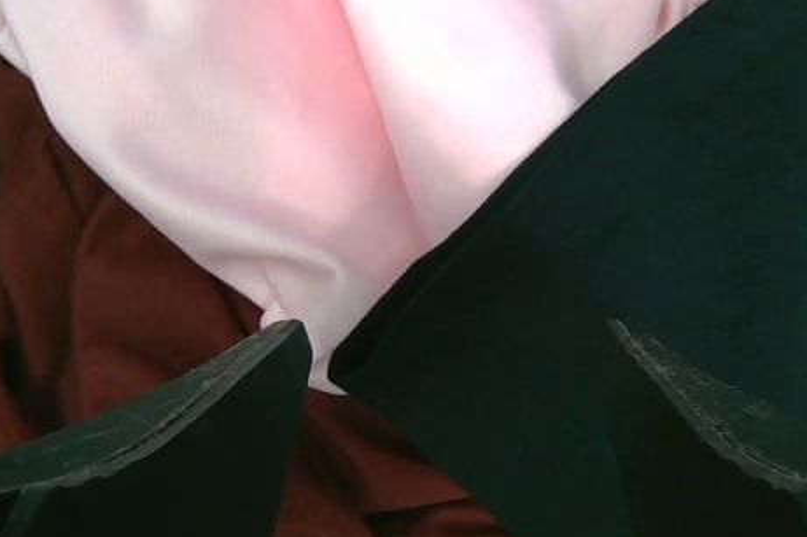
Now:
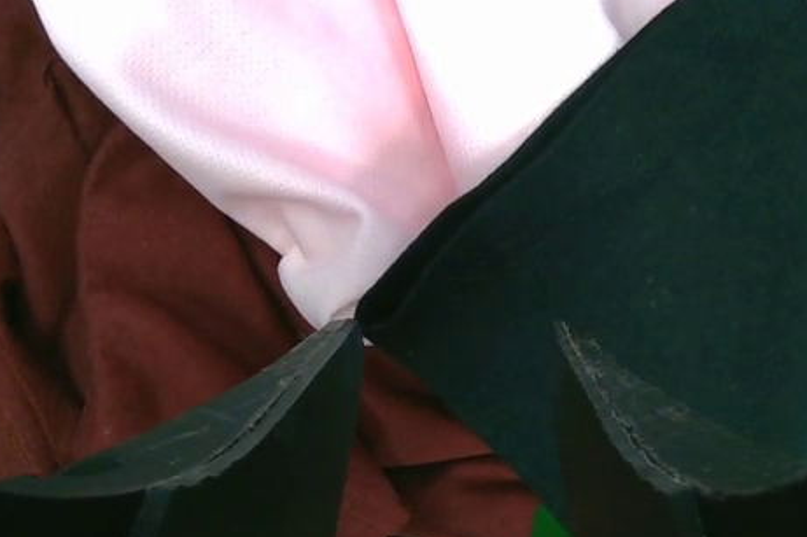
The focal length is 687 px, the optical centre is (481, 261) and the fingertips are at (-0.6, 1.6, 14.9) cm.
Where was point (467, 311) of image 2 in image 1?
[438, 359]
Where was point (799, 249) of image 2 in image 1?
[757, 292]
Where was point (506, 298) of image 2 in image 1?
[476, 345]
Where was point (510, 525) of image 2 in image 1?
out of view
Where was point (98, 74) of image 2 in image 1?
[91, 145]
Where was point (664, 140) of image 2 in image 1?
[621, 194]
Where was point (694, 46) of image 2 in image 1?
[644, 107]
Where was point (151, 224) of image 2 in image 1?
[141, 284]
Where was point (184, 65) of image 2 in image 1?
[170, 136]
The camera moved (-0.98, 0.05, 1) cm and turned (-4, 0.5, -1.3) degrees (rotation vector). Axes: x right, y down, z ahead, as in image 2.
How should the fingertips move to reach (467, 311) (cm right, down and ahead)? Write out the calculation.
Same point in image 1: (438, 359)
Lens distortion: small
Without the rotation = (438, 359) rotated by (4, -0.5, 1.3) degrees = (431, 309)
Disparity in x = 431 - 467 = -36 px
Pixels from centre = 431 - 481 = -50 px
Depth = (focal length * move right - pixels from centre * move ahead) / disparity = (687 * (-0.98) - (-50) * 1) / (-36) = (-673.26 - (-50)) / (-36) = -623.26 / (-36) = 17.3 cm
Right of the camera = (x - centre x) * depth / focal length = (467 - 481) * 17.3 / 687 = -0.4 cm
Down from the camera = (y - centre y) * depth / focal length = (311 - 261) * 17.3 / 687 = 1.3 cm
Offset = (right, down, depth) - fingertips = (-0.4, 1.3, 17.3) - (-0.6, 1.6, 14.9) = (0.2, -0.3, 2.4) cm
Would the fingertips close on that exact spot? no
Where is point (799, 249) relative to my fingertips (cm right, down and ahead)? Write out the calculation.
Same point in image 1: (757, 292)
Lens distortion: small
Without the rotation = (757, 292) rotated by (4, -0.5, 1.3) degrees = (750, 250)
Disparity in x = 750 - 799 = -49 px
Pixels from centre = 750 - 481 = 269 px
Depth = (focal length * move right - pixels from centre * move ahead) / disparity = (687 * (-0.98) - 269 * 1) / (-49) = (-673.26 - 269) / (-49) = -942.26 / (-49) = 19.2 cm
Right of the camera = (x - centre x) * depth / focal length = (799 - 481) * 19.2 / 687 = 8.9 cm
Down from the camera = (y - centre y) * depth / focal length = (249 - 261) * 19.2 / 687 = -0.3 cm
Offset = (right, down, depth) - fingertips = (8.9, -0.3, 19.2) - (-0.6, 1.6, 14.9) = (9.5, -1.9, 4.3) cm
Would the fingertips close on that exact spot? no
